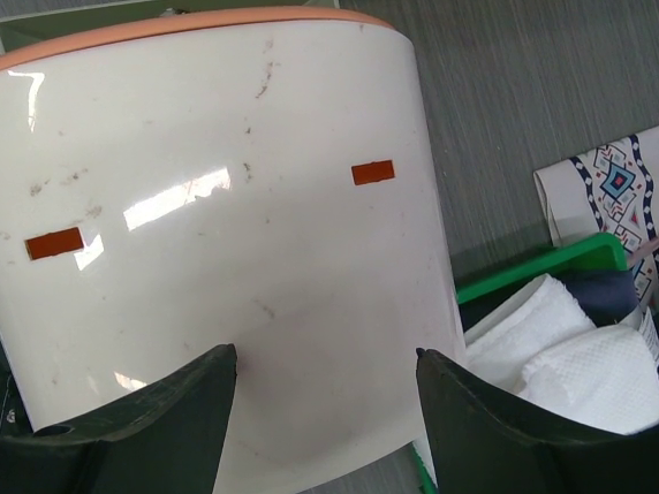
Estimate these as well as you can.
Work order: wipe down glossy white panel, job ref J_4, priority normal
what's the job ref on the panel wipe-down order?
J_4
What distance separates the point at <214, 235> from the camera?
In this image, the depth of the point at <214, 235> is roughly 153 millimetres.
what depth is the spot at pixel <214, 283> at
The spot at pixel <214, 283> lies at roughly 154 millimetres from the camera.
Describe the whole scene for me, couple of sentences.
A two-fingered black gripper is over a large glossy white curved object with brown smudges, two reddish-brown rectangles and an orange edge at the top. To the right, a green container holds white cloths and something dark, next to a fabric with a geometric pattern. The surface beneath is grey with a fine streaky texture.
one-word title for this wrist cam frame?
Gripper
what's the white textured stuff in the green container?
folded white cloths, look like towels
